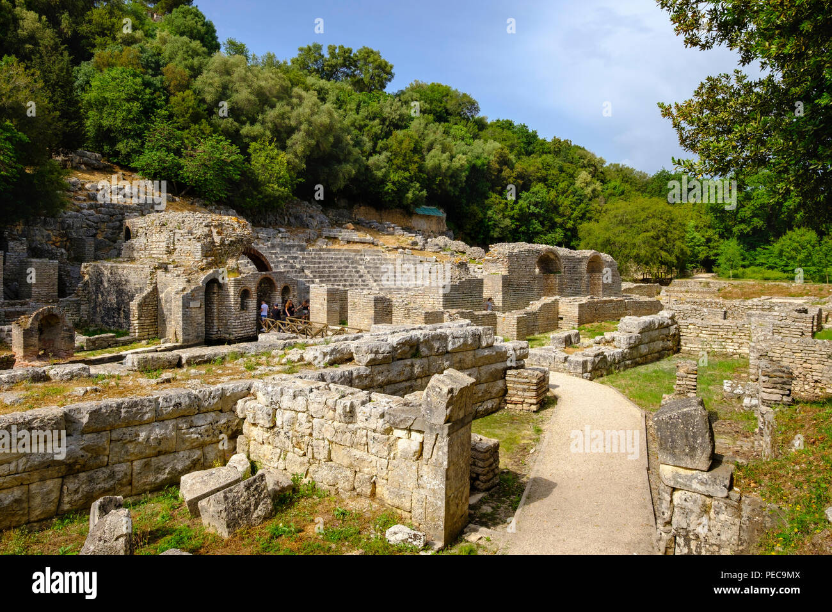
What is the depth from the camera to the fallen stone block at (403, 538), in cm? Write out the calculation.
Edge pixels: (385, 532), (425, 540)
Physical span across the line of sight: about 35.6 cm
Span in the image = sqrt((425 - 385)^2 + (540 - 532)^2) = 41 px
Focal length: about 490 px
Depth = focal length * physical span / span in the image = 490 * 35.6 / 41 = 425.5 cm
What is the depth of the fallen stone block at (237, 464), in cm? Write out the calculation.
Edge pixels: (230, 457), (251, 475)
Physical span across the line of sight: about 29.3 cm
Span in the image = sqrt((251 - 230)^2 + (475 - 457)^2) = 28 px
Depth = focal length * physical span / span in the image = 490 * 29.3 / 28 = 512.8 cm
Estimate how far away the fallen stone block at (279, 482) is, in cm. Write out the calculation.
Edge pixels: (264, 468), (274, 500)
Physical span across the line of sight: about 33.8 cm
Span in the image = sqrt((274 - 264)^2 + (500 - 468)^2) = 34 px
Depth = focal length * physical span / span in the image = 490 * 33.8 / 34 = 487.1 cm
